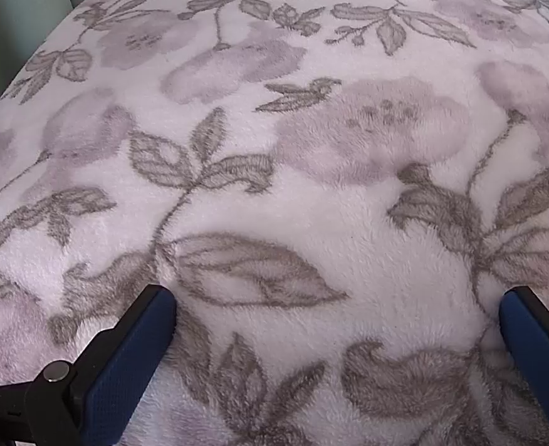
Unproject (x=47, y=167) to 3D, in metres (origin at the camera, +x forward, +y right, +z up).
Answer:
(0.154, -0.106, 0.022)

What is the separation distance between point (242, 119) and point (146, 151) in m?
0.04

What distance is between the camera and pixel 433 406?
8.9 centimetres

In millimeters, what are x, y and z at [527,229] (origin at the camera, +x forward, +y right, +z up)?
(111, 86, -4)

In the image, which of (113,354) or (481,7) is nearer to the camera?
(113,354)

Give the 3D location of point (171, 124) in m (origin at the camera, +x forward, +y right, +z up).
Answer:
(0.159, -0.045, 0.041)

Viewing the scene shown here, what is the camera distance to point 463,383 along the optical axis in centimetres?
9.0

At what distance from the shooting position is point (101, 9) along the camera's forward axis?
0.25 metres

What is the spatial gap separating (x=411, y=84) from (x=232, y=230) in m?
0.10

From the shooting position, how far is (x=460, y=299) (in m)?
0.10

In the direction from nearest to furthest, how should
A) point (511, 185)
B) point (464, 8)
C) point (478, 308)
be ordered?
point (478, 308) → point (511, 185) → point (464, 8)

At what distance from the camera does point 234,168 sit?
142 millimetres

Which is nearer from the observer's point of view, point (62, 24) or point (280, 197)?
point (280, 197)

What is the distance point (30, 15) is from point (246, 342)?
286 millimetres

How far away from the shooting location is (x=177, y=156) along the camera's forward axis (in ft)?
0.49

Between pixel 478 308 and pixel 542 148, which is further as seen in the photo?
pixel 542 148

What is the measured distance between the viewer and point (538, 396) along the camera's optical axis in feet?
0.23

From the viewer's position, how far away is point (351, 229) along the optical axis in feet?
0.40

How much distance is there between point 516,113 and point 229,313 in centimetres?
14.4

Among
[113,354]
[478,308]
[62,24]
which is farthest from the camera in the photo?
[62,24]

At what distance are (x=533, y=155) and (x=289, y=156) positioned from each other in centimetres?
9.9

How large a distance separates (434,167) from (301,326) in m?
0.07

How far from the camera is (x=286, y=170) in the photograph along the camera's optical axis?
0.455 ft
